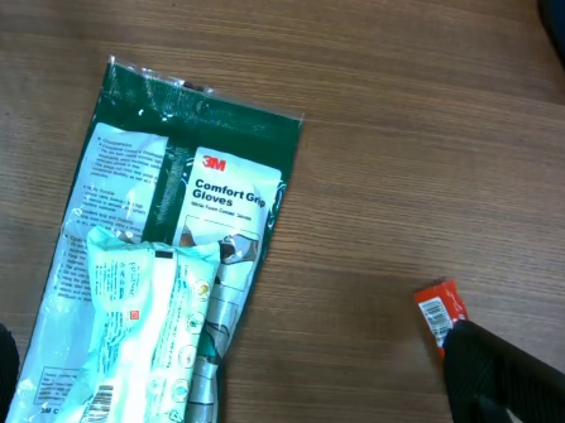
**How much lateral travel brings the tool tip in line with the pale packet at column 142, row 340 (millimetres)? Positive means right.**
-50

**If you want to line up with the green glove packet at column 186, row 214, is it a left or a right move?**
left

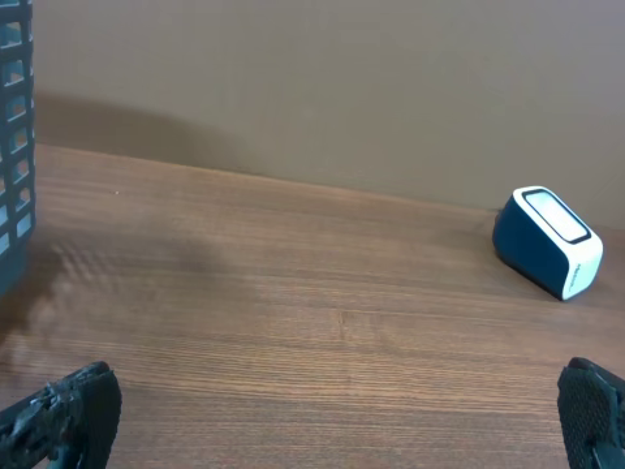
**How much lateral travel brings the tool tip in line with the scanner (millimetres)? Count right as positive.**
+235

